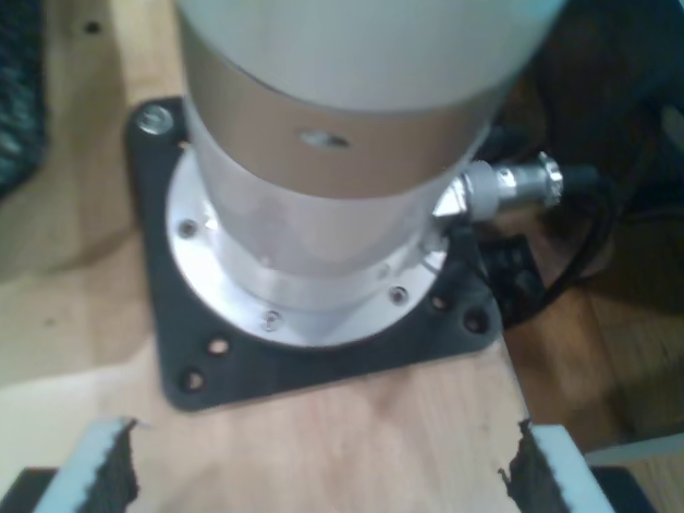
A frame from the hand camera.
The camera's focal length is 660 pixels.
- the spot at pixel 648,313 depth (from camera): 1.131 m
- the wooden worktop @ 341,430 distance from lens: 0.273 m
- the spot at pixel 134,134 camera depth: 0.302 m
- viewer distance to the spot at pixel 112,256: 0.286 m
